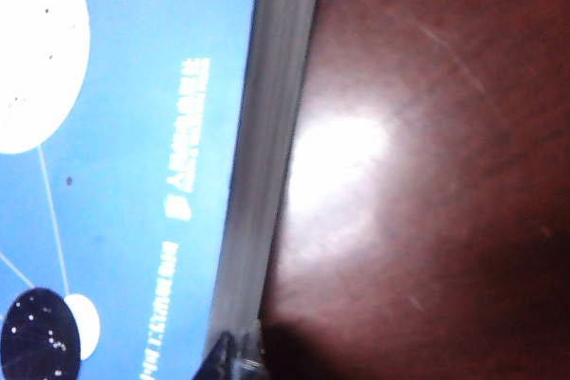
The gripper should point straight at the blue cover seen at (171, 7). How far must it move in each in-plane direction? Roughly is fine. left 18 millimeters, up 59 millimeters
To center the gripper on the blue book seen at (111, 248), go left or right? left
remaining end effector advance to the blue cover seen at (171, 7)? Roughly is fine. about 57 millimeters
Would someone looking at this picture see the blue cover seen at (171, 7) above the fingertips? yes
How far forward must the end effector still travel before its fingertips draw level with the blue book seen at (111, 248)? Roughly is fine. about 29 millimeters
